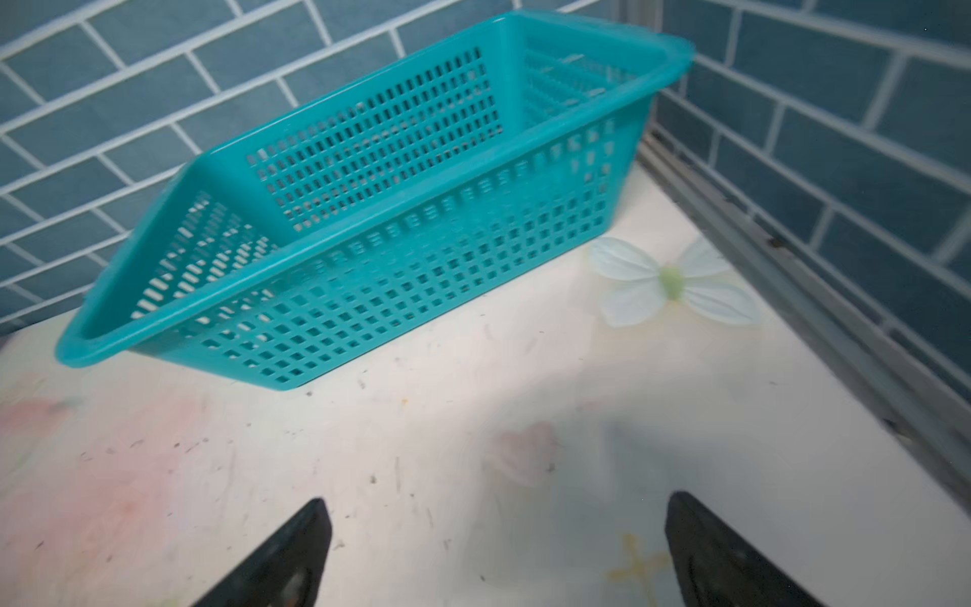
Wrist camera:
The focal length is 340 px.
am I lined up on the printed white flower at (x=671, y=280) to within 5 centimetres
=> No.
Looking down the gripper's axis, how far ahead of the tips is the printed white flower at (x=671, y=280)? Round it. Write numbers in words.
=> Fifteen centimetres.
